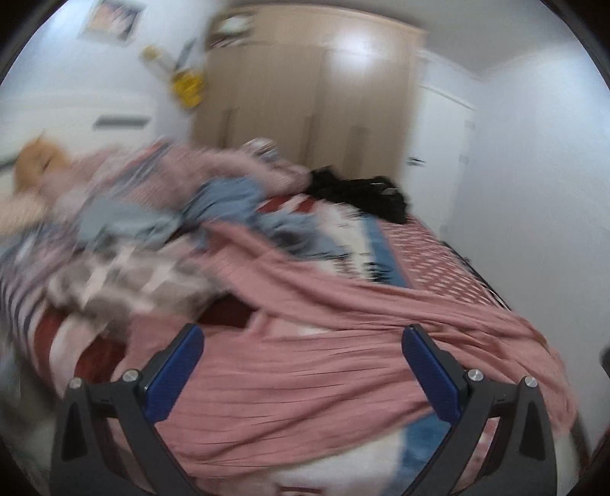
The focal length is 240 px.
Operator: What distance separates point (x=326, y=332) from the camera? Use millimetres. A rough figure will do. Use a full sentence.
Robot: Measured from the camera, point (x=326, y=332) is 328 millimeters away.
Operator: If I'm looking through this camera, how far away is point (x=333, y=360)? Use millimetres. A rough figure will do. Use a full sentence.
Robot: Point (x=333, y=360) sits 283 millimeters from the camera.
Operator: Tell me which of point (x=332, y=415) and point (x=396, y=75) is more distant from the lens. Use a full sentence.
Robot: Of the two, point (x=332, y=415) and point (x=396, y=75), the farther is point (x=396, y=75).
Operator: Report the depth value at point (x=285, y=442). Use millimetres. A rough figure will do. Use a full sentence.
Robot: Point (x=285, y=442) lies at roughly 175 millimeters from the camera.
Operator: What depth does the camera see point (x=235, y=68) at? Use millimetres. A rough figure will do. Use a full sentence.
Robot: The distance between the lens and point (x=235, y=68) is 1703 millimeters.
Operator: What is the distance between the camera and point (x=400, y=131)? Use millimetres. A rough figure will do. Use a full sentence.
Robot: The distance from the camera to point (x=400, y=131) is 1838 millimeters.
Operator: Distance from point (x=400, y=131) to point (x=285, y=442)? Use millimetres. A rough figure will do. Use a full sentence.
Robot: The distance from point (x=285, y=442) to point (x=400, y=131) is 2342 millimeters.
